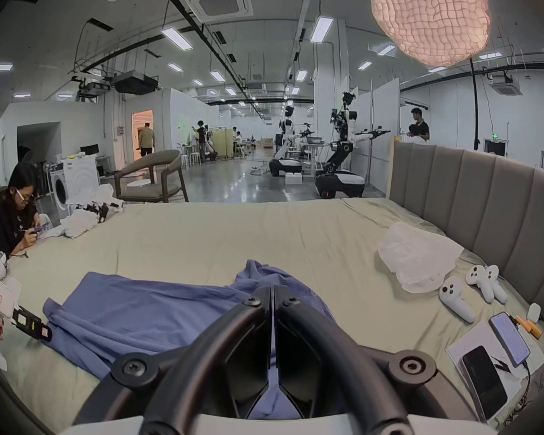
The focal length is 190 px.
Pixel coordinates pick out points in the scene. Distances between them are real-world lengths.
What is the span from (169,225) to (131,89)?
24.483 ft

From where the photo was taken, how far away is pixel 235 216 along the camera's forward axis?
85.1 cm

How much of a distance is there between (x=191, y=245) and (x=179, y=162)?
3.860ft

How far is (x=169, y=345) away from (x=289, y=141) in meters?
4.060

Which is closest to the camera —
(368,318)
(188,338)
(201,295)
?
(188,338)

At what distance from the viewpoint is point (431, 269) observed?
376 mm

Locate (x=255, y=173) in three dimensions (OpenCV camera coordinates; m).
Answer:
(-0.401, -1.036, 4.525)

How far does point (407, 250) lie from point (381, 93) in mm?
3095

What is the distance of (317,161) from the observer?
14.697 feet

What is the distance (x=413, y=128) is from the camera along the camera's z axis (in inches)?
96.67

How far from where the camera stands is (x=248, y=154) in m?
7.143

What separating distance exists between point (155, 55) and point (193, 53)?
56.47 inches

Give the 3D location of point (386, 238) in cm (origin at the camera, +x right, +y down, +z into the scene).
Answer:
(33.6, 6.5, 50.7)

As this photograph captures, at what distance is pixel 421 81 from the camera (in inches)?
185.30

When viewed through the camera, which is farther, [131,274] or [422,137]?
[422,137]

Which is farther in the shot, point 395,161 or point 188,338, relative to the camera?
point 395,161

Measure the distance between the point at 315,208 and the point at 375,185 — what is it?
102.50 inches

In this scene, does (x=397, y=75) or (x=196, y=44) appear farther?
(x=397, y=75)

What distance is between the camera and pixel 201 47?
14.721 ft

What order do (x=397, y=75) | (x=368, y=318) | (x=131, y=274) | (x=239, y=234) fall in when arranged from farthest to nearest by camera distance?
(x=397, y=75), (x=239, y=234), (x=131, y=274), (x=368, y=318)

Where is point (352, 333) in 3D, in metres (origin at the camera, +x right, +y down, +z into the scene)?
(0.147, 0.220, 0.305)

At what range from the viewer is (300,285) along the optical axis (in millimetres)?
408

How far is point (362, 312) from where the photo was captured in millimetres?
350
